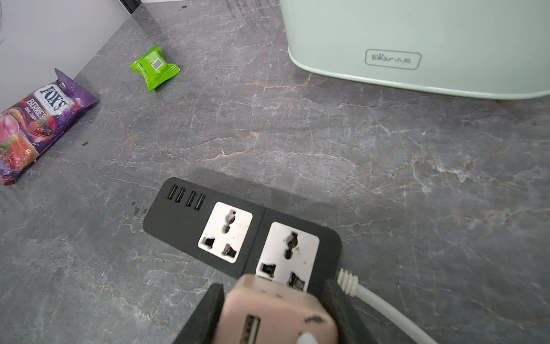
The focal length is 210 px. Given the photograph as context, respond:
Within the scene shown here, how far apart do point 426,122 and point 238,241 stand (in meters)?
0.177

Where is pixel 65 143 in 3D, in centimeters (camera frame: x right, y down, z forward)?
(-32.1, -4.0, 32.0)

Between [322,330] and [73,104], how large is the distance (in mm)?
453

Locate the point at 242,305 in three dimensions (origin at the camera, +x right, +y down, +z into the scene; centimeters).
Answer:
(-1.1, 4.2, 7.1)

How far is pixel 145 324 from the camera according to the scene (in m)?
0.173

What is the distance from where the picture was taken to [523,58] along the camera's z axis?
129 millimetres

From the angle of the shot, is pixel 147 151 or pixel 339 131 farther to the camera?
pixel 147 151

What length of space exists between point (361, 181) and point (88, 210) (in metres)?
0.299

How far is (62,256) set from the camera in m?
0.228

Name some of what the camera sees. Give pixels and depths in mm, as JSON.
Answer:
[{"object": "black power strip", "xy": [178, 218], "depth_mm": 169}, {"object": "pinkish charger plug", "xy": [272, 321], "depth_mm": 70}]

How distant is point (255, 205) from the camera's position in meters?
0.156

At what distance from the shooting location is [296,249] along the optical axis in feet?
0.443

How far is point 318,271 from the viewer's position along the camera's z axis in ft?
0.415

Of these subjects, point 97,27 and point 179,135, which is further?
point 97,27

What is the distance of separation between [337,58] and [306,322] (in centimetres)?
18.7

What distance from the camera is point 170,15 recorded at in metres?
0.406

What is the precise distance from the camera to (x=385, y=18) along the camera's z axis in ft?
0.469
